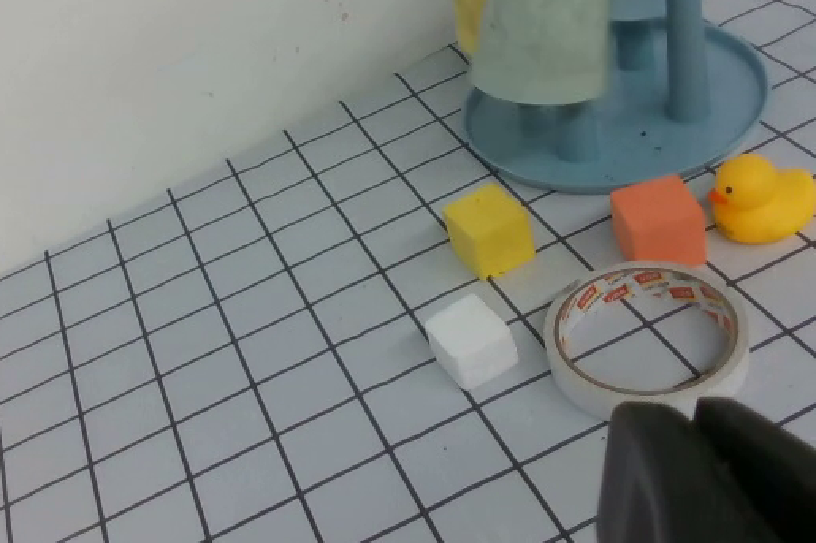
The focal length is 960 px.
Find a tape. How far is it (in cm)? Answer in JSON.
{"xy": [617, 284], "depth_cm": 49.6}
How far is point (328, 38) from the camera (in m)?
0.695
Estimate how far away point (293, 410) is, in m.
0.506
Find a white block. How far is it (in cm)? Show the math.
Pixel: (472, 344)
Edge pixels: (451, 306), (492, 377)
Apparent span = sqrt((492 - 451)^2 + (377 - 306)^2) = 82 px
True span ≈ 4.1 cm
Distance = focal length * true span / apparent span = 960 * 4.1 / 82 = 48.0 cm
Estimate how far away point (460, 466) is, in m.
0.451
